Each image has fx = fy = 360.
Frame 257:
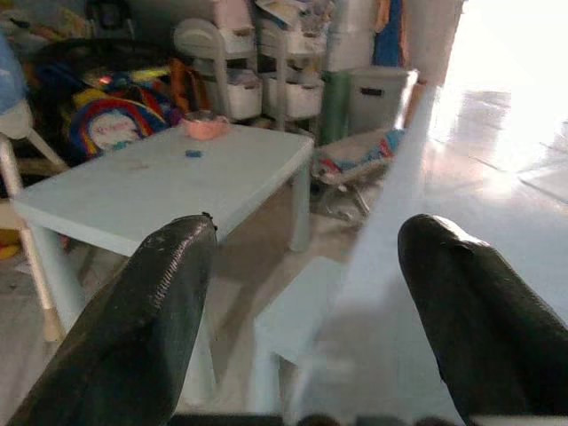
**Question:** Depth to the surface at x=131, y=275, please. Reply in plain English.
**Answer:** 6.8 cm or so.

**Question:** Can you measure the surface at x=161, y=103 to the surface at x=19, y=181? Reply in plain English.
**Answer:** About 53.2 cm, straight-line.

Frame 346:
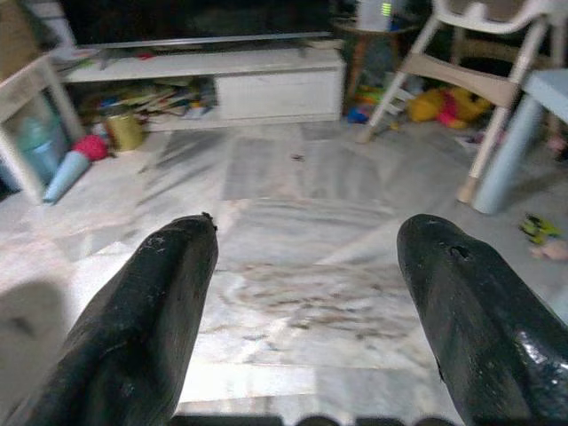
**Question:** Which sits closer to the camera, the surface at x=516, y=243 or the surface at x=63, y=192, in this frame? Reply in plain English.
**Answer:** The closer one is the surface at x=516, y=243.

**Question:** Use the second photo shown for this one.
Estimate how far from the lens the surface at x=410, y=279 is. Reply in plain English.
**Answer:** It's about 9.5 cm away.

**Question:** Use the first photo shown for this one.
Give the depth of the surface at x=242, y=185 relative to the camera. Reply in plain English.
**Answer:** Estimated at 83.5 cm.

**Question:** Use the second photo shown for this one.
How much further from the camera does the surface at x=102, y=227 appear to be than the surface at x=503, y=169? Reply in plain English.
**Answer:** Looks like 15.9 cm.

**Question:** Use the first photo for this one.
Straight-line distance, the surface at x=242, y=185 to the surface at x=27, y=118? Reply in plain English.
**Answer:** The distance is about 67.8 cm.

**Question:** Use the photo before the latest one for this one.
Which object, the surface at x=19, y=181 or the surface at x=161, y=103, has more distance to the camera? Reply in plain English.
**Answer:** The surface at x=161, y=103 is farther.

